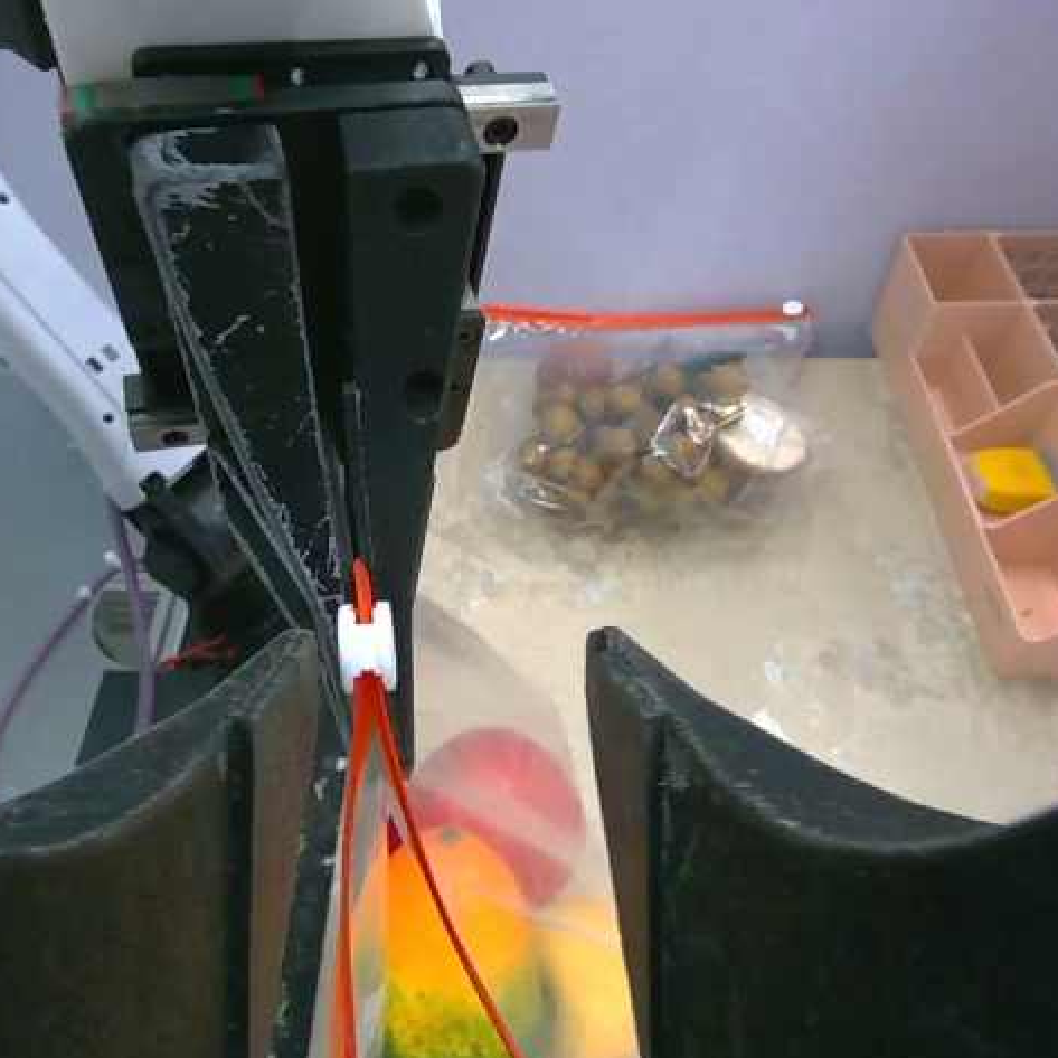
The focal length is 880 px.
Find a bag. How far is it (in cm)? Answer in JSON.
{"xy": [645, 419], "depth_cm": 55.7}
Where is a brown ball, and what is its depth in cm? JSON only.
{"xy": [560, 423], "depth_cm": 58.7}
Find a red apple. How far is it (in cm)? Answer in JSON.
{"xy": [580, 359], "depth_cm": 63.1}
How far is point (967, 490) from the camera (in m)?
0.566
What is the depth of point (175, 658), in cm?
55.6
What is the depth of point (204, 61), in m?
0.129
